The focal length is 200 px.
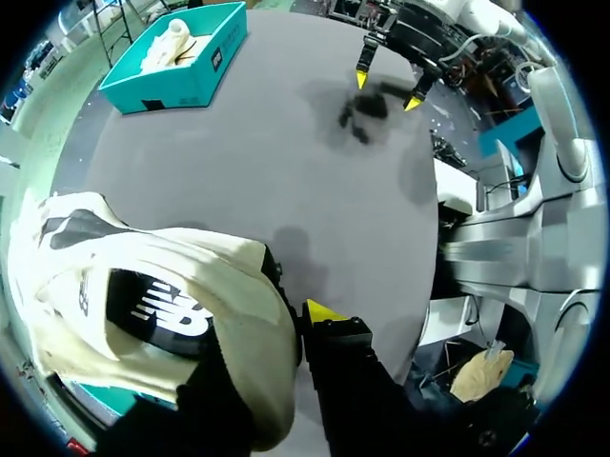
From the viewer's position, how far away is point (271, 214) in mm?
381

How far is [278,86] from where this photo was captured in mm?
410

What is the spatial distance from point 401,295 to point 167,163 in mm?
606

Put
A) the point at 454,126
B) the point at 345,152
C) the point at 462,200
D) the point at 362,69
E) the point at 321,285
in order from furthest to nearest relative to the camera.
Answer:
the point at 454,126 → the point at 462,200 → the point at 345,152 → the point at 321,285 → the point at 362,69

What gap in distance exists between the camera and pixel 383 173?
0.426 meters

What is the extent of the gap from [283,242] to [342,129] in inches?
11.47

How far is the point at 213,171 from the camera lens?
371 millimetres

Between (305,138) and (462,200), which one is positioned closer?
(305,138)

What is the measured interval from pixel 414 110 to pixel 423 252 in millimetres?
425

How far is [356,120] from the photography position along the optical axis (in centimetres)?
43.0

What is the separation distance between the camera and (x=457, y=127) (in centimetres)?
148.1

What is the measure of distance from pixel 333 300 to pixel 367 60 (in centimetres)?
44.9

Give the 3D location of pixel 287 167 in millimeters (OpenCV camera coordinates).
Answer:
(-22, -122, 394)

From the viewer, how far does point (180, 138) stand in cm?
36.5

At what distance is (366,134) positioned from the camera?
43.0 cm

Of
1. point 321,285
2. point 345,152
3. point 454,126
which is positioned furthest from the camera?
point 454,126

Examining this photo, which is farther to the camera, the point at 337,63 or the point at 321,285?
the point at 337,63

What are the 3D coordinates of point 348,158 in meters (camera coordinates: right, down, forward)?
(0.110, -0.152, 0.416)

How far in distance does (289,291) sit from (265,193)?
0.194m

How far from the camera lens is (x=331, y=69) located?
0.439 meters

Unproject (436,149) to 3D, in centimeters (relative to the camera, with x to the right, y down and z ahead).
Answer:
(96.1, -54.9, 108.8)

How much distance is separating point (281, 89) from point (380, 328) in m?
0.617

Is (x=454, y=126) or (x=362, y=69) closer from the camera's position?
(x=362, y=69)
